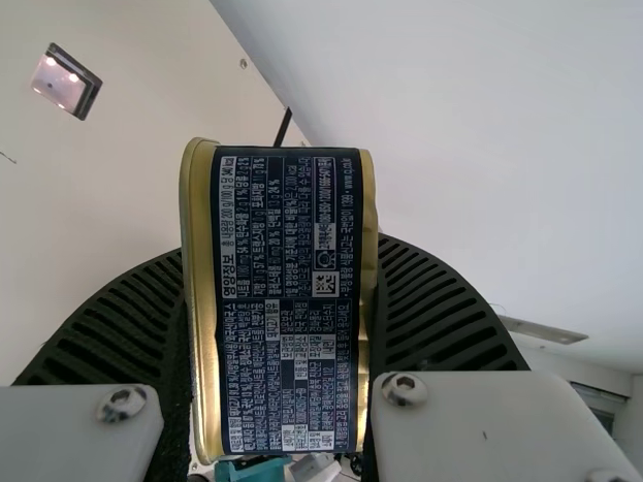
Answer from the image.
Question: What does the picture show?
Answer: A gripper with black ribbed fingers holds a gold-edged can with a dark label covered in Korean text, in front of pale indoor surfaces.

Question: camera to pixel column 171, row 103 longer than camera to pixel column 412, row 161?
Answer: No

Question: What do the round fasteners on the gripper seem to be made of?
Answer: They seem to be made of shiny metal.

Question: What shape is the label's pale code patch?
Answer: Roughly square.

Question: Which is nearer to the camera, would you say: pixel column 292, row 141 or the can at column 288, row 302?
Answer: can at column 288, row 302

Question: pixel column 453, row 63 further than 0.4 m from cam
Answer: Yes

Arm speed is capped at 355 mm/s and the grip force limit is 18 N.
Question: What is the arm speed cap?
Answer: The arm speed cap is 355 mm/s.

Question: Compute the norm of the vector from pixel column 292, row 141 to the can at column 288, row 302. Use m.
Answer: 0.766

